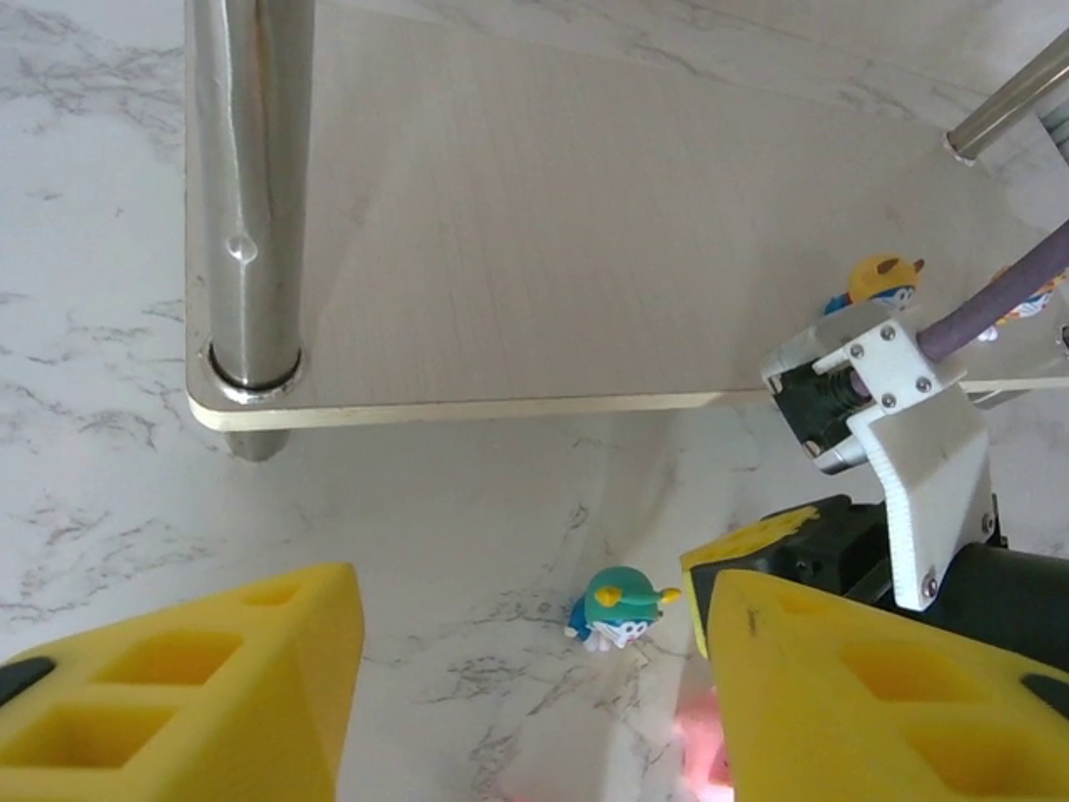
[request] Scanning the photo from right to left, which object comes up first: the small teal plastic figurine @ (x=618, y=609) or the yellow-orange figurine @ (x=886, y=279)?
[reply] The yellow-orange figurine
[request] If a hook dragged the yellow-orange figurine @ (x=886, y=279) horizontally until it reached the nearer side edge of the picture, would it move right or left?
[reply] Right
